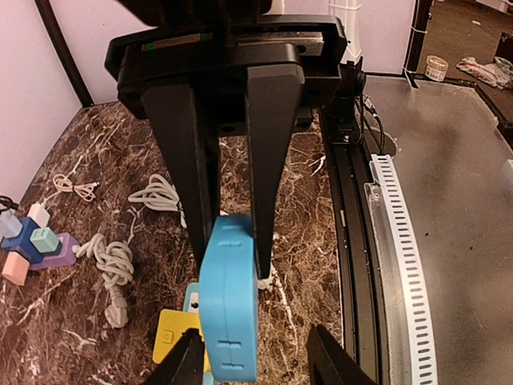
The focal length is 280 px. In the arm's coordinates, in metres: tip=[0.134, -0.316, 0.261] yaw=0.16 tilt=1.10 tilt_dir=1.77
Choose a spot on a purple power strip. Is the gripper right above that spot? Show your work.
Purple power strip: pixel (66, 258)
Going straight down, the gripper lands at: (256, 339)
Offset right in the image ~ -0.336 m
Offset up in the image ~ 0.142 m
Image right, in the arm's axes = (cos(yaw), sin(yaw)) = (cos(0.16), sin(0.16)) = (0.987, 0.159)
Image up, in the arm's axes = (-sin(yaw), cos(yaw)) = (-0.159, 0.987)
Move = offset right * image right + offset up * image up = -0.336 * (0.987, 0.159) + 0.142 * (-0.159, 0.987) = (-0.354, 0.087) m
New position = tip + move = (0.134, -0.316) + (-0.354, 0.087) = (-0.220, -0.229) m
Length of the move = sqrt((-0.354)**2 + 0.087**2) = 0.365 m
Lined up (within 0.02 m)? 0.365 >= 0.02, so no
